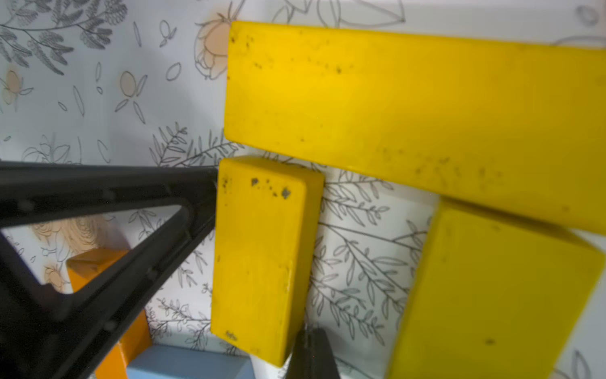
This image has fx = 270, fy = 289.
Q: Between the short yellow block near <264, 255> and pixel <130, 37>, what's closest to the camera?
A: The short yellow block near <264, 255>
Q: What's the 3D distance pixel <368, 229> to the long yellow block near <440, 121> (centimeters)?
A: Approx. 3.7 cm
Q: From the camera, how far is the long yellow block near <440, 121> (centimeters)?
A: Approx. 5.8 cm
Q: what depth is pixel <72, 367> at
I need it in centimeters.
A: Approx. 6.8 cm
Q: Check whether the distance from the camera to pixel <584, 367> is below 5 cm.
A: No
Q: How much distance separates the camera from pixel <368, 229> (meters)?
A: Approx. 0.084 m
